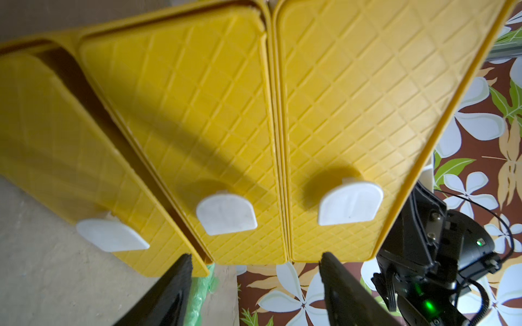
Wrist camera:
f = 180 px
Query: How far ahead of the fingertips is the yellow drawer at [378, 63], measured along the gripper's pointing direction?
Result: Roughly 13 millimetres ahead of the tips.
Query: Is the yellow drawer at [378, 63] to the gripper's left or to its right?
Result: Going by the photo, right.
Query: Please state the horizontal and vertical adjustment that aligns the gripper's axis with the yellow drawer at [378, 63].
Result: The gripper should go 44 millimetres right and 87 millimetres up.
